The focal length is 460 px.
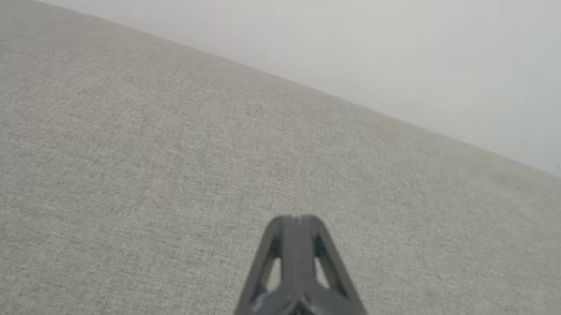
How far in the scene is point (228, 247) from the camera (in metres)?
0.26

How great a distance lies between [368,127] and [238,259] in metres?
0.24

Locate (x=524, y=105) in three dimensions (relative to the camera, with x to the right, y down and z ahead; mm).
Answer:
(380, -82, 698)

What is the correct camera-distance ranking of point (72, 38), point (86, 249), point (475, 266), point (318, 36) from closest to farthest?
1. point (86, 249)
2. point (475, 266)
3. point (72, 38)
4. point (318, 36)

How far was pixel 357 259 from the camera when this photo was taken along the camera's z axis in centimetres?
27.6

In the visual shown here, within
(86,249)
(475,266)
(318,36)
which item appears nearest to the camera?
(86,249)

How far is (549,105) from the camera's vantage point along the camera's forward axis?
69.7 cm

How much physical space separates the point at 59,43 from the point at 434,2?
1.550ft

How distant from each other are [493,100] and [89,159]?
61.2cm

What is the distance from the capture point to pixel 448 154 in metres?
0.45

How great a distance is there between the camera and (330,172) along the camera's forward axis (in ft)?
1.14

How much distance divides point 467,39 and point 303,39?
0.773ft

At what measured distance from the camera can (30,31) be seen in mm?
415

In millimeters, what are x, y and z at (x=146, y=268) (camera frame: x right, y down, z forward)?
(-67, 55, 231)

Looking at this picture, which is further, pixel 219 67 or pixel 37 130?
pixel 219 67

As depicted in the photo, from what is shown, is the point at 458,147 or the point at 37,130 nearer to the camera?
the point at 37,130

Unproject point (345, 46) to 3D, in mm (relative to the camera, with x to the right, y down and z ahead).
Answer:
(94, -163, 660)

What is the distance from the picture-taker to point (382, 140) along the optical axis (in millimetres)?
426

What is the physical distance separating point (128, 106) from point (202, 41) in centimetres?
34.0

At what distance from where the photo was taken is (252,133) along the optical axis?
363 mm

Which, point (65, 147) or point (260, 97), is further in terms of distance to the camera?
point (260, 97)

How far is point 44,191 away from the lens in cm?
25.4

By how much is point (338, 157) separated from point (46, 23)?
305 mm
